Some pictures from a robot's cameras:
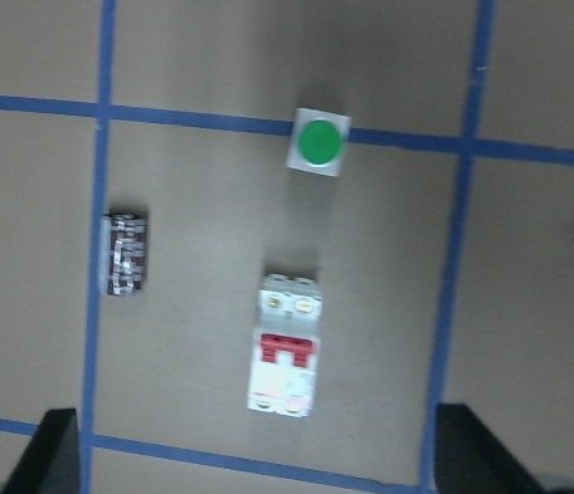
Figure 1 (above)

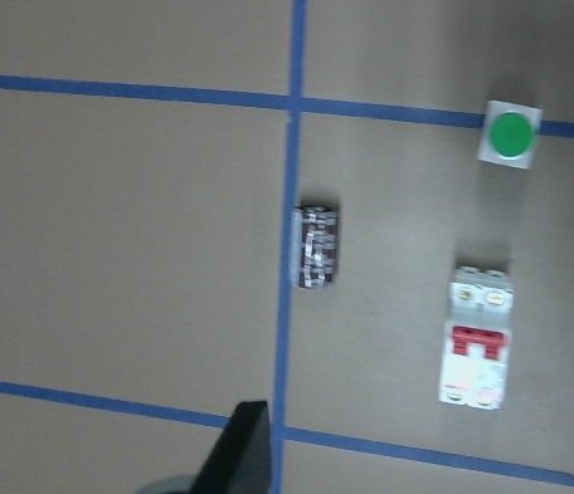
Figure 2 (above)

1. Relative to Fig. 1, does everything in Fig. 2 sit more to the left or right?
right
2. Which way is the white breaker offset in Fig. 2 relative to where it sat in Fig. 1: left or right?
right
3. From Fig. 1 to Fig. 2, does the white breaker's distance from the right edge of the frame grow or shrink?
shrink
